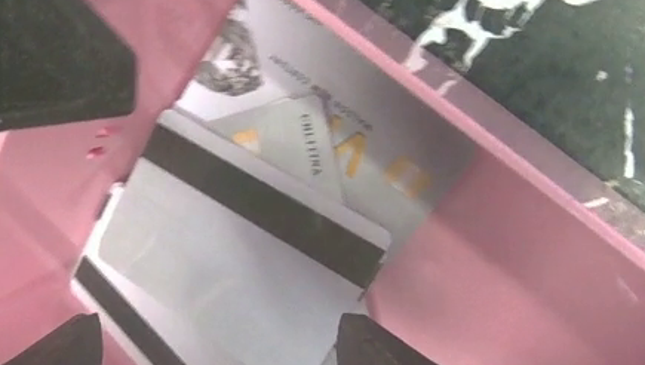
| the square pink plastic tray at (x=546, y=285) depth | 18.1 cm. |
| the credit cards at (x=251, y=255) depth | 19.9 cm. |
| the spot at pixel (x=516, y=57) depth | 18.3 cm. |
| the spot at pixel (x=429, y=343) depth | 19.4 cm. |
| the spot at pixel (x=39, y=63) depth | 10.8 cm. |
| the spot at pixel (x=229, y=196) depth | 20.0 cm. |
